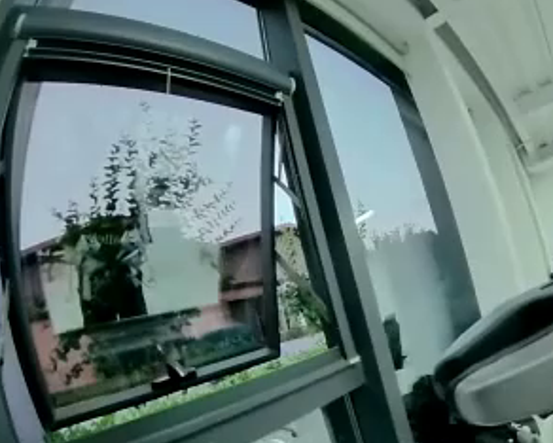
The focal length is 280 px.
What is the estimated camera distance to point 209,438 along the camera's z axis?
409 mm

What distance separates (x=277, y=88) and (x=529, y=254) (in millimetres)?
2028

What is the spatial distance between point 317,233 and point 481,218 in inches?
35.91

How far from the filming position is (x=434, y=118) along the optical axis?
4.500 feet

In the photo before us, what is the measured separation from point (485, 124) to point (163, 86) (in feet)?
7.718

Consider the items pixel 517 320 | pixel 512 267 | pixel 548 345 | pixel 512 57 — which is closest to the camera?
pixel 548 345

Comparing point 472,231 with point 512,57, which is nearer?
point 472,231

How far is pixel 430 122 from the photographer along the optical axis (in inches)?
54.55

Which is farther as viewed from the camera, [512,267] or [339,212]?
[512,267]

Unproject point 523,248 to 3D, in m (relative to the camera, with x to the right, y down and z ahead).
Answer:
(1.783, 0.099, 1.607)

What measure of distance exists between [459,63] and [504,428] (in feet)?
7.611

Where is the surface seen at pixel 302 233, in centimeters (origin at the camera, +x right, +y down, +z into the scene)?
(6.5, 3.1, 75.8)

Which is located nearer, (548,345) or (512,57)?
(548,345)

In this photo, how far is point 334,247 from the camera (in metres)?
0.728

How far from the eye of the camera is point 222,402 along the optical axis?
1.492ft

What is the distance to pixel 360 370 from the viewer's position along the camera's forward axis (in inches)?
24.30

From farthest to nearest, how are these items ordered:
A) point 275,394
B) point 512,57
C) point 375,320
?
point 512,57, point 375,320, point 275,394

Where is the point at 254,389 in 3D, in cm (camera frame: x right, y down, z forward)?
(-5.7, 30.6, 49.1)

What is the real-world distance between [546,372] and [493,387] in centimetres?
2.3

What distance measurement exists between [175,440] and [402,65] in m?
1.864

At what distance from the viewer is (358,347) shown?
0.640 metres

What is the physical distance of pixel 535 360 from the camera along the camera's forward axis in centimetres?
7.2

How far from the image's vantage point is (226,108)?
813 millimetres
